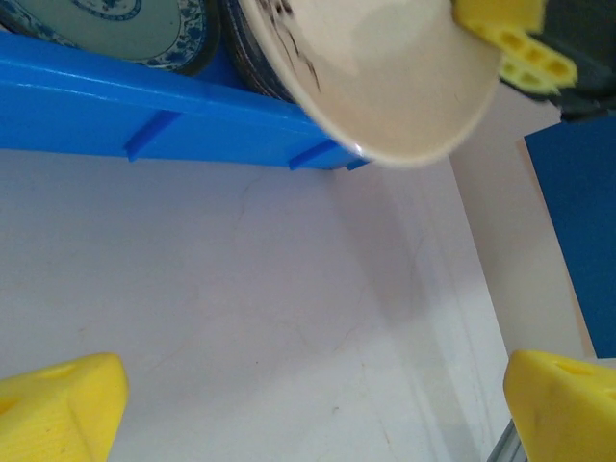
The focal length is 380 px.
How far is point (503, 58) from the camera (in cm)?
17.7
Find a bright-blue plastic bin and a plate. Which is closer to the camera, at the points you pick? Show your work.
Bright-blue plastic bin: pixel (90, 86), depth ≈ 13.9 cm
Plate: pixel (164, 34), depth ≈ 24.6 cm
Depths: 13.9 < 24.6
Closer: bright-blue plastic bin
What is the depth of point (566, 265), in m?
0.68
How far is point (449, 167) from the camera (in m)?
0.72
